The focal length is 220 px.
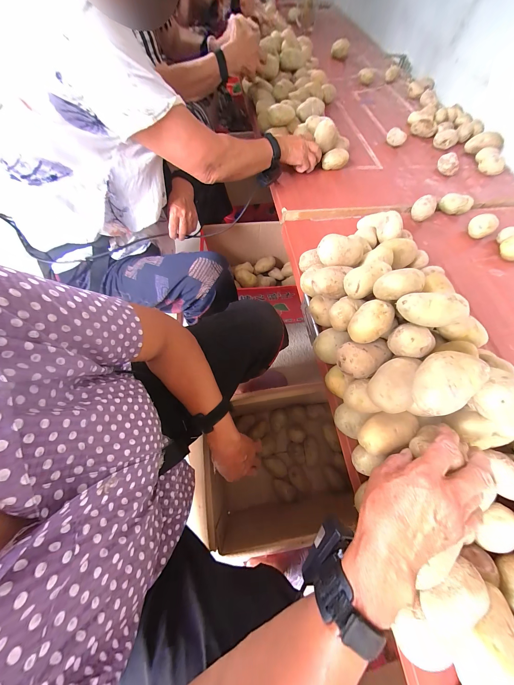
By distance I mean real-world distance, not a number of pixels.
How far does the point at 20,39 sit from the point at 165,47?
133.4 centimetres

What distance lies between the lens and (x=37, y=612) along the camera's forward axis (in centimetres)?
13.8

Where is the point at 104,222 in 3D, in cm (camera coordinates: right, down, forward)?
(-32.5, -25.5, 47.3)

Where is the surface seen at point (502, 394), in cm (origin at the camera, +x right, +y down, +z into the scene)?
(26.5, 5.6, 24.0)

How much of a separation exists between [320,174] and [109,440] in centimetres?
79.4

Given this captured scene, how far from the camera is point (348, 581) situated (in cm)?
19.8

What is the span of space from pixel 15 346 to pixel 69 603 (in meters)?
0.184

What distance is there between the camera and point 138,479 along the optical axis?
0.779 feet

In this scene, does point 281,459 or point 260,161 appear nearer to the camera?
point 260,161

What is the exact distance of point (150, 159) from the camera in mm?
459

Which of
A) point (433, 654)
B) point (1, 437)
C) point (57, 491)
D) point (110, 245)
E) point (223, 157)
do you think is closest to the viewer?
point (1, 437)

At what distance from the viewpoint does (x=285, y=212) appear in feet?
1.839

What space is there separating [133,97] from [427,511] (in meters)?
0.656

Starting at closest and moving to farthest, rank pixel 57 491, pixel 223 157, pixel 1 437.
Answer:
pixel 1 437 < pixel 57 491 < pixel 223 157

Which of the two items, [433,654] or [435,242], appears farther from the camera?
[435,242]

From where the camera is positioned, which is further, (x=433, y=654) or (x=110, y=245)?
(x=110, y=245)

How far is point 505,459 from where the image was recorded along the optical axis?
0.314 m

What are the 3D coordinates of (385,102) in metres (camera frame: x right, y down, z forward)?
(0.512, -0.956, 0.885)

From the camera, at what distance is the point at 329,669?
0.178 metres

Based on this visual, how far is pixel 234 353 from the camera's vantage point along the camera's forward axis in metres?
0.412

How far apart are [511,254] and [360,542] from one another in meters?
0.709

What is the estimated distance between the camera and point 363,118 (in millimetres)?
898

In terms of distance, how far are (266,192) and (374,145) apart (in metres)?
0.413
